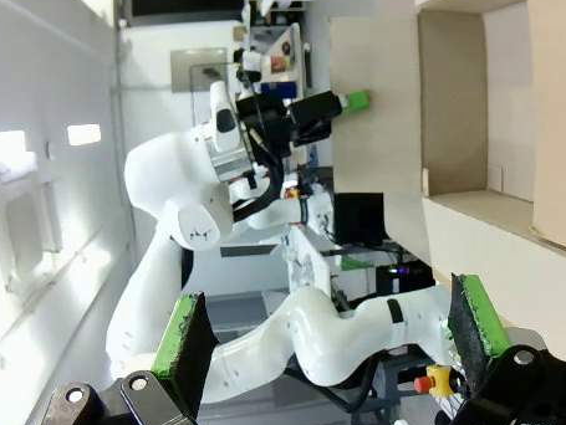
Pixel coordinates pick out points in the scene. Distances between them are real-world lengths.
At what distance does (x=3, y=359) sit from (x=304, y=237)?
1.94 m

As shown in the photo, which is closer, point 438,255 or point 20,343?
point 438,255

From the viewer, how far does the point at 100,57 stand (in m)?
4.80

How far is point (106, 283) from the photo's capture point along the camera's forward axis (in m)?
4.72

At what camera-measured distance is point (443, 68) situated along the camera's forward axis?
21.48 inches

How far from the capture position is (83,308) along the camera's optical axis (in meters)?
3.85

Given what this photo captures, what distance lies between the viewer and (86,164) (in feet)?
14.14

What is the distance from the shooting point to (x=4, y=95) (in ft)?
8.30

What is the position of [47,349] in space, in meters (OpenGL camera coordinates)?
(-1.726, -1.014, -2.923)

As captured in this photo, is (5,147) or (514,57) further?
(5,147)

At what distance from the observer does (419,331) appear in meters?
0.87

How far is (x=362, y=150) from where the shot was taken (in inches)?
23.78

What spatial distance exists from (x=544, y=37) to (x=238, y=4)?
6.49 m

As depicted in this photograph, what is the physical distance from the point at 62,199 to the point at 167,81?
2.94m

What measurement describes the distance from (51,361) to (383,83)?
328.0 centimetres

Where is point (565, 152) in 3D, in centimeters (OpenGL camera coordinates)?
(22.5, 4.6, -31.2)

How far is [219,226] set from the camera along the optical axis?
24.31 inches

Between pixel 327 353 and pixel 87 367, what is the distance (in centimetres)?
368.1

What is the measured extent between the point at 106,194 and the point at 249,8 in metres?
2.88

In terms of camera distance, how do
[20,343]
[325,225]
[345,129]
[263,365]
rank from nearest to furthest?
[345,129]
[263,365]
[325,225]
[20,343]

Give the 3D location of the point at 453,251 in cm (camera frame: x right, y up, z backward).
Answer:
(20.5, -4.9, -52.1)

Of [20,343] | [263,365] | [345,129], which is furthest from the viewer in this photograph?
[20,343]

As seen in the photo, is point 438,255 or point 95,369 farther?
point 95,369
